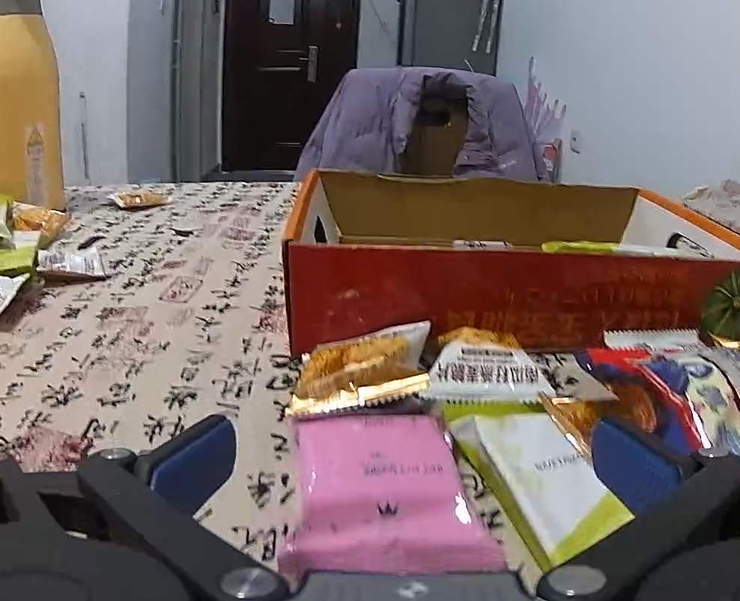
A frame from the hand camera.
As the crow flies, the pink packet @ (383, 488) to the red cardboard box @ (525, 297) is 154 mm.
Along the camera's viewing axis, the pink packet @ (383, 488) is 194 mm out.
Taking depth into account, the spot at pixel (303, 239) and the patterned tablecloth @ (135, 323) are 128 mm apart.
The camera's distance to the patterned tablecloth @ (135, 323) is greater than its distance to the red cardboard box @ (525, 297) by 47 mm.
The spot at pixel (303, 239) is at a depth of 335 mm.
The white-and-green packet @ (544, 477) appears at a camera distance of 197 mm.
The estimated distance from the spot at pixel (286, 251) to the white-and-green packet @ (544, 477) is 173 mm.
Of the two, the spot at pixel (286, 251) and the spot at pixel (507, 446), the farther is the spot at pixel (286, 251).
